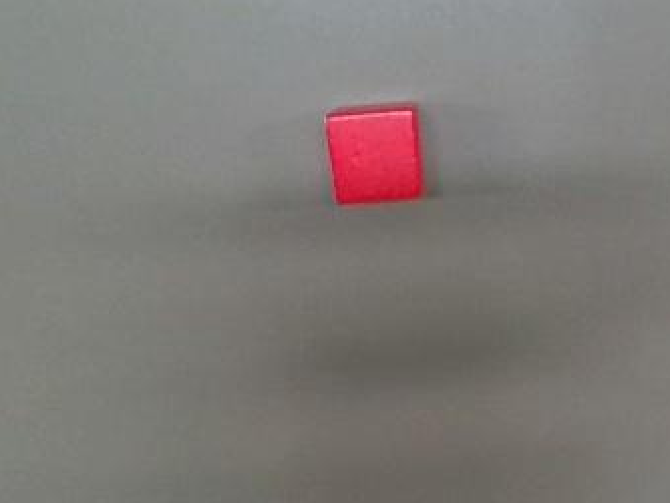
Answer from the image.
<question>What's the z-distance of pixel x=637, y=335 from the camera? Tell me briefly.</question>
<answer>Approximately 481 millimetres.</answer>
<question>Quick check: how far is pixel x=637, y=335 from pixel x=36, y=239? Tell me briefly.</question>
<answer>Around 385 millimetres, point to point.</answer>
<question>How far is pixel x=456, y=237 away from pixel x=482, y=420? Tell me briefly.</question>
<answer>Straight line: 128 millimetres.</answer>
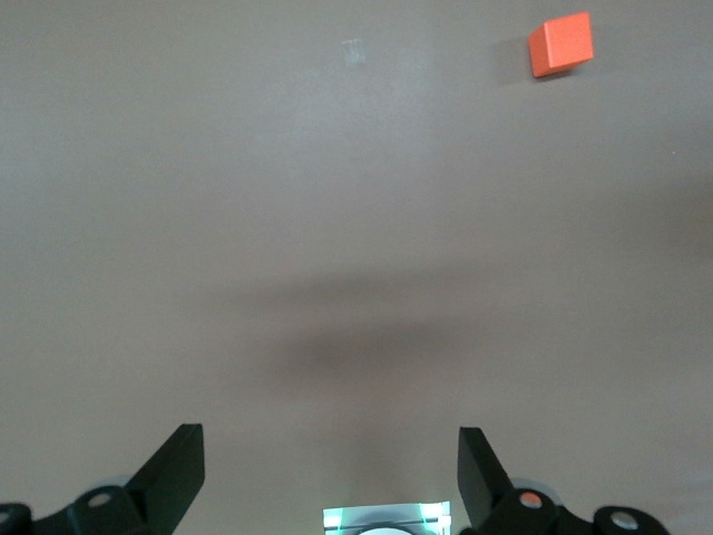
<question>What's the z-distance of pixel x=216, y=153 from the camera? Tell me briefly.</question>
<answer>Approximately 540 millimetres.</answer>
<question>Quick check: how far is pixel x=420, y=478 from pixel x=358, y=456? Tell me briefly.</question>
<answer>Around 101 millimetres, point to point.</answer>
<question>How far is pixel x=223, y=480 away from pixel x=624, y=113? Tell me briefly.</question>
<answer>Straight line: 748 millimetres.</answer>
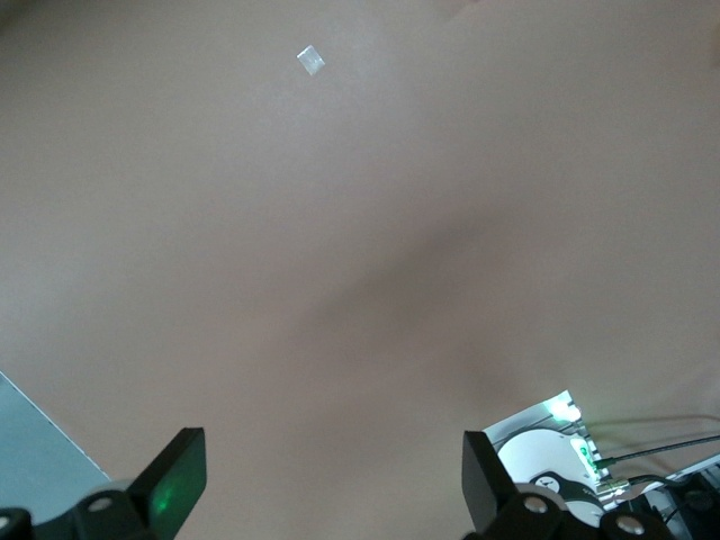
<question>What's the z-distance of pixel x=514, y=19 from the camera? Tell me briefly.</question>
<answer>Approximately 556 millimetres.</answer>
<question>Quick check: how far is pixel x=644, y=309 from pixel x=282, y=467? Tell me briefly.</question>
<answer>Around 655 millimetres, point to point.</answer>
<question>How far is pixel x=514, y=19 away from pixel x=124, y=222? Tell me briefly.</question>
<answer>Straight line: 603 millimetres.</answer>
